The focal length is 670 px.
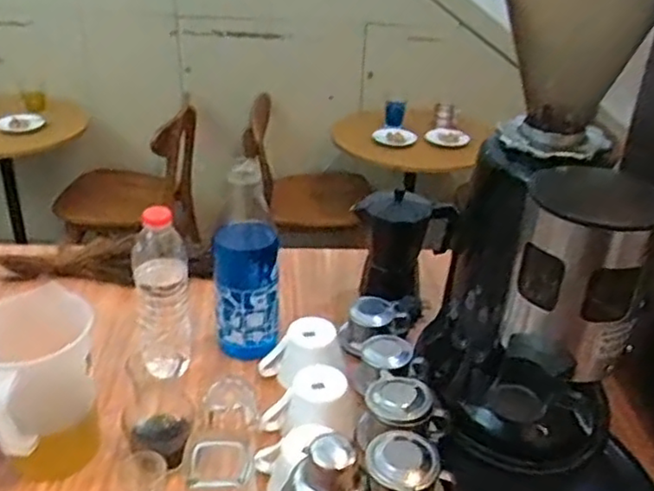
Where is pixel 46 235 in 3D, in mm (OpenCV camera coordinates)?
(-1147, -41, 2732)

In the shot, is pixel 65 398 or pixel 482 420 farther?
pixel 482 420

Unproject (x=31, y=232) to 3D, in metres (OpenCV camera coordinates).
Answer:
(-1.199, -0.051, 2.715)

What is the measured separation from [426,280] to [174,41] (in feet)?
6.349

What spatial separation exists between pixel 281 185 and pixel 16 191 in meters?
1.017

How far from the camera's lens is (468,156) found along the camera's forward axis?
6.606 feet

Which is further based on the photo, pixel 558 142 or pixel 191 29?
pixel 191 29

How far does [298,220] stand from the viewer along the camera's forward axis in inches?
99.09

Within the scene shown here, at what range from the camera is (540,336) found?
614 millimetres

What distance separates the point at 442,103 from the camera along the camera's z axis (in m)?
2.492

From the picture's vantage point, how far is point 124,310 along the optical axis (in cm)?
99.4

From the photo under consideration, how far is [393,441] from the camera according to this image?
2.199ft

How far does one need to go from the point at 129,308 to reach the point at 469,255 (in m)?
0.512

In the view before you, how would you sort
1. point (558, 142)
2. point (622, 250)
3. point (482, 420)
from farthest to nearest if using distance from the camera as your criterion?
1. point (482, 420)
2. point (558, 142)
3. point (622, 250)

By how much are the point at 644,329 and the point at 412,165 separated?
1.486 meters

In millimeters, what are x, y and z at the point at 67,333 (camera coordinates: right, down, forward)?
(-271, 91, 696)

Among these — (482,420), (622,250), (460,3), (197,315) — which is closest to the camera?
(622,250)

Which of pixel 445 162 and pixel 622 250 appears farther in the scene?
pixel 445 162

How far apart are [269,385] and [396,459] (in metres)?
0.232

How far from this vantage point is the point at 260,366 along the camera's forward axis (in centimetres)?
84.5

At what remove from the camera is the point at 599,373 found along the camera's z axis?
0.605 m

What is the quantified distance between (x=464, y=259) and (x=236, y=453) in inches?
19.35

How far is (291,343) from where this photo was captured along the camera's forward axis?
2.685 feet
